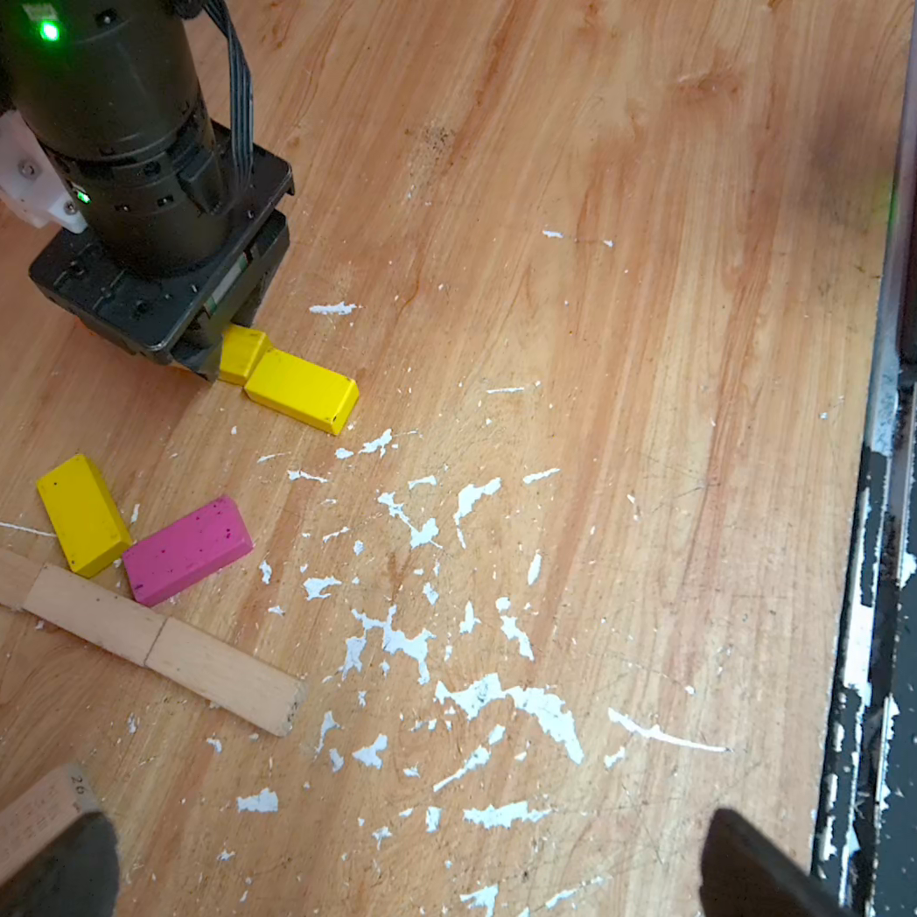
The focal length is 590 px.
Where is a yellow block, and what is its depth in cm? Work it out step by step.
Pixel: (73, 490)
Edge pixels: (59, 466), (107, 566)
Size in the image = √((107 - 59)² + (566 - 466)²) = 111 px
Actual size ≈ 6.3 cm
Distance from the camera = focal length · actual size / size in the image = 590 · 6.3 / 111 = 33.5 cm
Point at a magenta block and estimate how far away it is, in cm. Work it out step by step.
Pixel: (201, 544)
Edge pixels: (130, 582), (242, 521)
Size in the image = √((242 - 130)² + (582 - 521)²) = 128 px
Actual size ≈ 6.3 cm
Distance from the camera = focal length · actual size / size in the image = 590 · 6.3 / 128 = 29.0 cm
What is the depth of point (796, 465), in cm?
29.8
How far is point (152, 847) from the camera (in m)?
0.27
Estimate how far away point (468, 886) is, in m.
0.25
